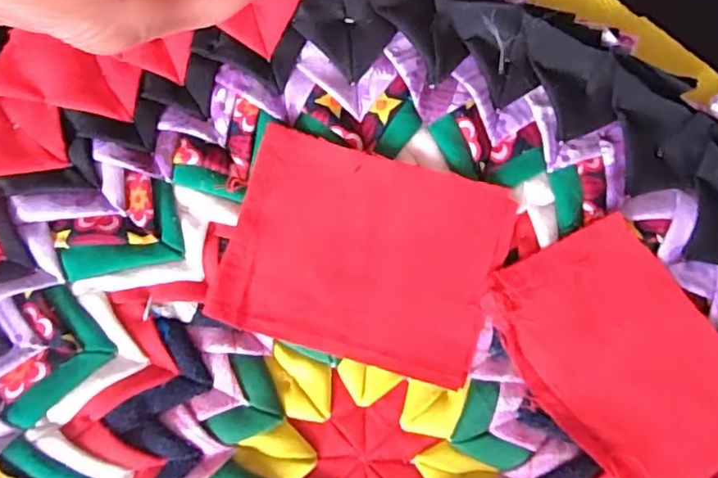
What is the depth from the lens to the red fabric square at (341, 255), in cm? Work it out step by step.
Edge pixels: (238, 217), (489, 290)
Actual size across the line of sight ≈ 7.1 cm
Apparent size = √((489 − 238)² + (290 − 217)²) = 261 px
Focal length ≈ 580 px
Depth = focal length × actual size ÷ apparent size = 580 × 7.1 ÷ 261 = 15.8 cm
